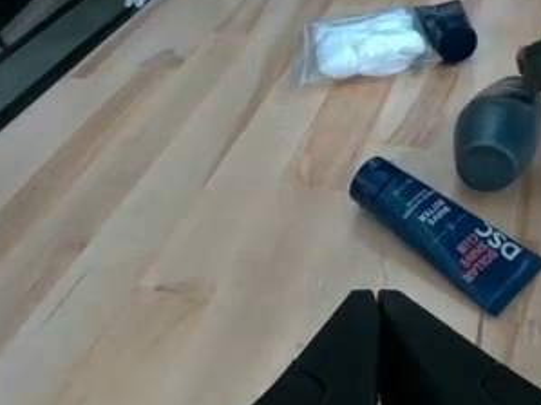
- Before the grasp: does the dark blue tube fit within a 2.8 inches grip aperture? Reply YES or NO.
- YES.
- What is the longest dimension of the dark blue tube? No need to be exact. Spell it out.
- Four inches.
